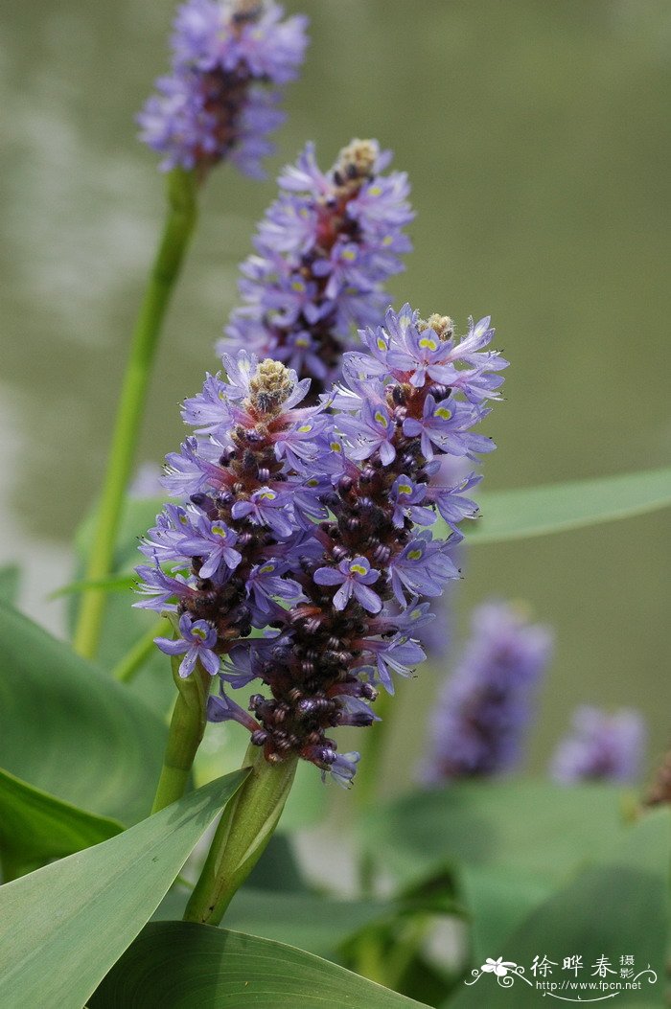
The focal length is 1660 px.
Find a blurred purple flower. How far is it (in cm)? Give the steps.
Pixel: (489, 698)
Opposite edges: (452, 780), (520, 614)
Span in the image = √((520 - 452)² + (780 - 614)²) = 179 px
True span ≈ 7.4 cm
Depth = focal length · true span / span in the image = 1660 · 7.4 / 179 = 68.6 cm
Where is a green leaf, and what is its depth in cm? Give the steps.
Pixel: (496, 829)
Opposite edges: (366, 837), (620, 818)
Span in the image = √((620 - 366)² + (837 - 818)²) = 255 px
True span ≈ 9.6 cm
Depth = focal length · true span / span in the image = 1660 · 9.6 / 255 = 62.5 cm
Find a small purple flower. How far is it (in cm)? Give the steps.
Pixel: (600, 746)
Opposite edges: (551, 768), (645, 727)
Span in the image = √((645 - 551)² + (768 - 727)²) = 103 px
True span ≈ 4.5 cm
Depth = focal length · true span / span in the image = 1660 · 4.5 / 103 = 72.5 cm
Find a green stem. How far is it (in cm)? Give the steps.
Pixel: (135, 399)
Opposite edges: (79, 653), (184, 172)
Span in the image = √((184 - 79)² + (653 - 172)²) = 492 px
True span ≈ 15.2 cm
Depth = focal length · true span / span in the image = 1660 · 15.2 / 492 = 51.3 cm
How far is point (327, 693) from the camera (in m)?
0.373
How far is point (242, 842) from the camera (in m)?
0.368
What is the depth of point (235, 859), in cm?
36.8
